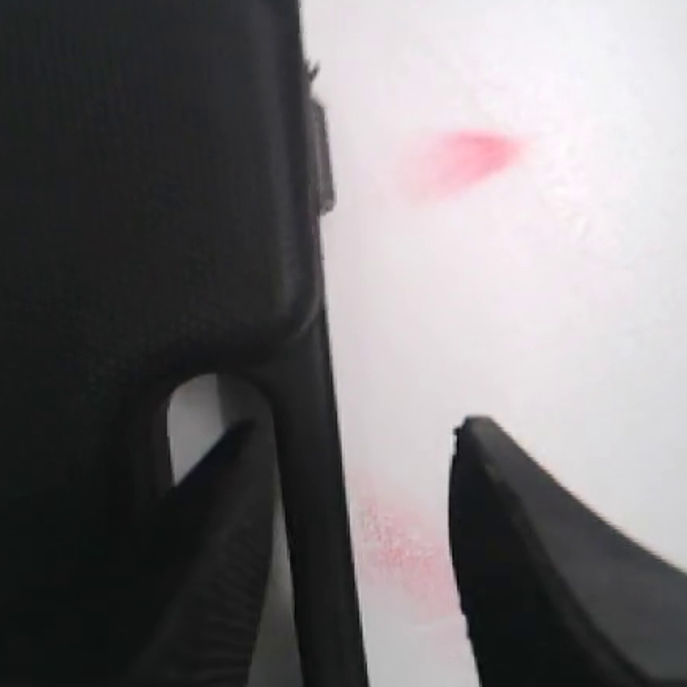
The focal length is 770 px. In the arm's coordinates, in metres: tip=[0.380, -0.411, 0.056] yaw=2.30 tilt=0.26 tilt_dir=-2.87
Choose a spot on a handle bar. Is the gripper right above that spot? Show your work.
Handle bar: pixel (325, 525)
Going straight down, the gripper lands at: (343, 435)
Gap right in the picture ≈ -0.003 m
Gap up in the picture ≈ -0.017 m
Picture right, in the arm's axes = (cos(yaw), sin(yaw)) = (cos(2.30), sin(2.30)) = (-0.666, 0.746)
Picture up, in the arm's axes = (-sin(yaw), cos(yaw)) = (-0.746, -0.666)
Move = gap right × picture right + gap up × picture up = -0.003 × (-0.666, 0.746) + (-0.017) × (-0.746, -0.666) = (0.015, 0.009) m
New position = tip + move = (0.380, -0.411) + (0.015, 0.009) = (0.395, -0.402) m
Length of the move = √(0.015² + 0.009²) = 0.017 m
Lined up (within 0.02 m)? 0.017 < 0.02, so yes
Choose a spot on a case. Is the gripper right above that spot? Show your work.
Case: pixel (60, 240)
Going straight down, the gripper lands at: (343, 435)
Gap right in the picture ≈ -0.049 m
Gap up in the picture ≈ 0.040 m
Picture right, in the arm's axes = (cos(yaw), sin(yaw)) = (cos(2.30), sin(2.30)) = (-0.666, 0.746)
Picture up, in the arm's axes = (-sin(yaw), cos(yaw)) = (-0.746, -0.666)
Move = gap right × picture right + gap up × picture up = -0.049 × (-0.666, 0.746) + 0.040 × (-0.746, -0.666) = (0.003, -0.063) m
New position = tip + move = (0.380, -0.411) + (0.003, -0.063) = (0.383, -0.474) m
Length of the move = √(0.003² + (-0.063)²) = 0.063 m
Lined up (within 0.02 m)? 0.063 ≥ 0.02, so no
